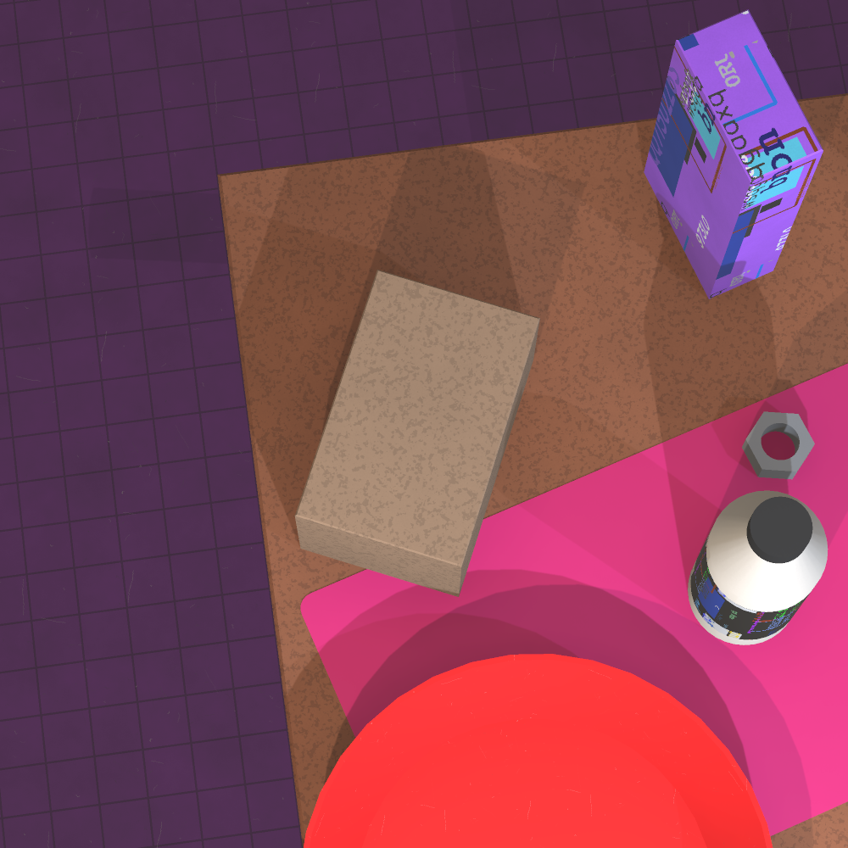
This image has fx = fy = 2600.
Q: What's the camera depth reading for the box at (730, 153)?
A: The camera is 1.27 m from the box at (730, 153).
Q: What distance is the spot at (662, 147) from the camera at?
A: The spot at (662, 147) sits about 1.39 m away.
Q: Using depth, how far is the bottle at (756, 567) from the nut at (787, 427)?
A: Straight line: 0.16 m.
